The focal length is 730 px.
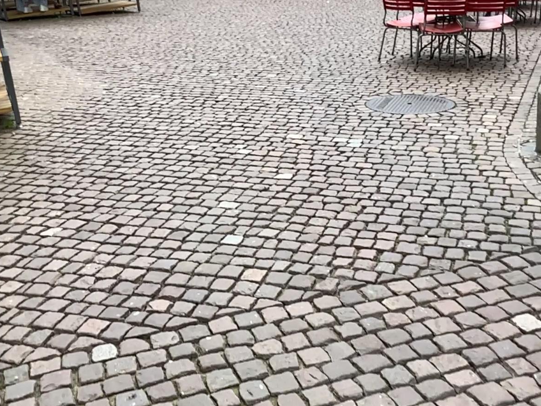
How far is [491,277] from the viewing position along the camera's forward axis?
305cm

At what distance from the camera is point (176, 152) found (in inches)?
195

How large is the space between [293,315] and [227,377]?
1.50ft

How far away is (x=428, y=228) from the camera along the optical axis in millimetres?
3567

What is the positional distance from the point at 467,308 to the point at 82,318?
1.49 m

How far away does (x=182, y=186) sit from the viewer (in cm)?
429

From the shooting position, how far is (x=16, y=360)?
8.74 ft

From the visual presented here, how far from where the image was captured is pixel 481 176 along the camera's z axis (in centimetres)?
426

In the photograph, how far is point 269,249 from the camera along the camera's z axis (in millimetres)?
3414

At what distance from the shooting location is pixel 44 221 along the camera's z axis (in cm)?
390

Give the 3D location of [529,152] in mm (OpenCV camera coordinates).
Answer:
(1651, -322, 4664)

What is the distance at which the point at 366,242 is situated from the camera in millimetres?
3444

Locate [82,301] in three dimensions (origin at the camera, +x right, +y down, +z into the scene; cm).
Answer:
(-77, 40, 304)

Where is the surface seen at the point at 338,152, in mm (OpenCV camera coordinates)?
(450, -333, 4824)
